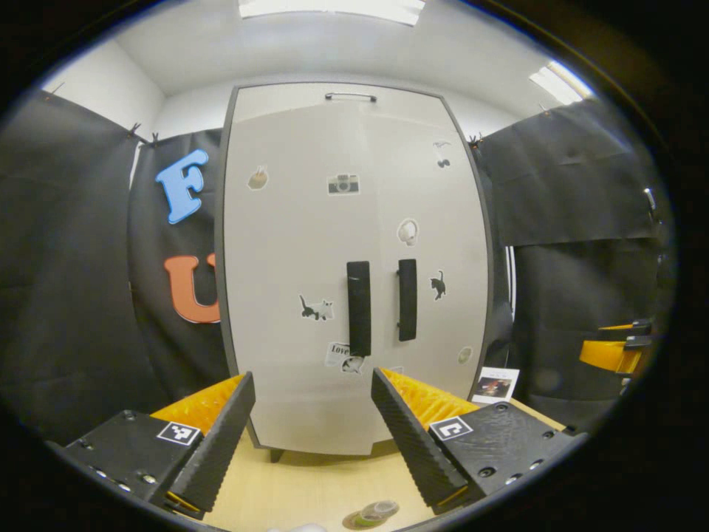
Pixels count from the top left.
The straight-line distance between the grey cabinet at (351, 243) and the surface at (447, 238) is 16.3 cm.
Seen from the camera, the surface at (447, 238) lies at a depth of 36.5 cm.
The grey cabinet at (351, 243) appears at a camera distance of 32.6 cm.
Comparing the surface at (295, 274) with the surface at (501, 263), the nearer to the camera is the surface at (295, 274).
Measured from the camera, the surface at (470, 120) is 99.7 cm away.
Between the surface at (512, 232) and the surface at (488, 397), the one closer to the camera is the surface at (488, 397).
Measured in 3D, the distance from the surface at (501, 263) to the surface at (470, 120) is 92.1 cm.
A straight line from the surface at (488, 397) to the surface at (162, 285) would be 129.4 cm long.
